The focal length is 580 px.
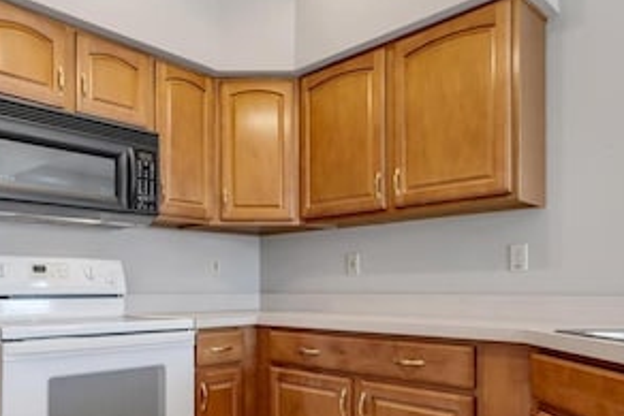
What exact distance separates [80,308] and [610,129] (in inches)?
89.7

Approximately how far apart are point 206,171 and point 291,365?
1077 mm

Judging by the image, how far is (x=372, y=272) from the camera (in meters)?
2.97

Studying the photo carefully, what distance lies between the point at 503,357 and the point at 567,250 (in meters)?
0.68

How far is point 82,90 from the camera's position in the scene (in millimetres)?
2467

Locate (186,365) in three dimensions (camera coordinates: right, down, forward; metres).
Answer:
(-0.52, 0.65, 2.28)

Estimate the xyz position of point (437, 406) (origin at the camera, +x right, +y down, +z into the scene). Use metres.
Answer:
(0.43, 0.71, 2.01)

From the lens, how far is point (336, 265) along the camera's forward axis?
312cm

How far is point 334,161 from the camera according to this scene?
2.87m

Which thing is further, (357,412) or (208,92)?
(208,92)

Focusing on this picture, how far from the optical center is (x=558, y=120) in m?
2.46

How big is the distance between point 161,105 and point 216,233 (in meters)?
0.83

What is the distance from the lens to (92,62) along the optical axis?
8.31ft

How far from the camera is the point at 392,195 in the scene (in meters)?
2.61

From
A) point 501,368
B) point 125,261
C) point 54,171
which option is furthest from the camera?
point 125,261

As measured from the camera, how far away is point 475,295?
259 centimetres

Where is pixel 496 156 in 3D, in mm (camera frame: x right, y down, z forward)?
(676, -172, 2297)

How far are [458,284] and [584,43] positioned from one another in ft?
3.46

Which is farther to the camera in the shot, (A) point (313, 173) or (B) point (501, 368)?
(A) point (313, 173)

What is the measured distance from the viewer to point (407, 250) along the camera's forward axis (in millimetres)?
2855

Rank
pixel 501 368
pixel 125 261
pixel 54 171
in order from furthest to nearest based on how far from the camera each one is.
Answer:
pixel 125 261
pixel 54 171
pixel 501 368

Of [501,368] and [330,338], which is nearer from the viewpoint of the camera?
[501,368]

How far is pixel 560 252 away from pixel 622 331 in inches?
23.3
